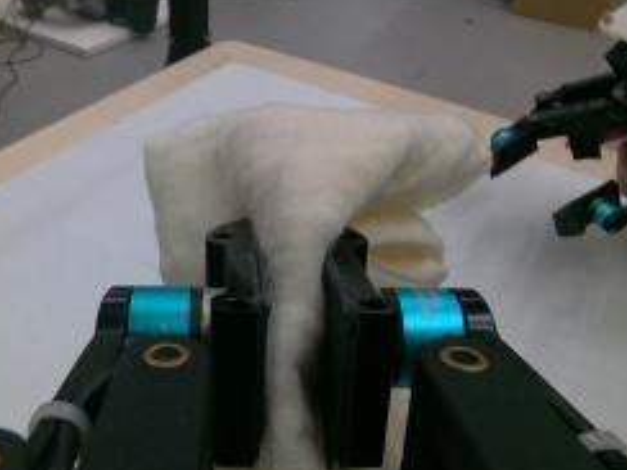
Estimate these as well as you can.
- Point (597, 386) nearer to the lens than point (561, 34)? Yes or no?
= Yes.
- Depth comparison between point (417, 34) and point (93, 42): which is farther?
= point (417, 34)
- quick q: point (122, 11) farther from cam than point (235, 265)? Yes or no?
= Yes.
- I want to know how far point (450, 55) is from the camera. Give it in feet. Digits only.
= 8.4
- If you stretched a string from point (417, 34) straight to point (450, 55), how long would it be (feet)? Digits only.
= 0.8
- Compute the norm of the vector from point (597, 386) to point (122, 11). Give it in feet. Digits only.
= 7.9
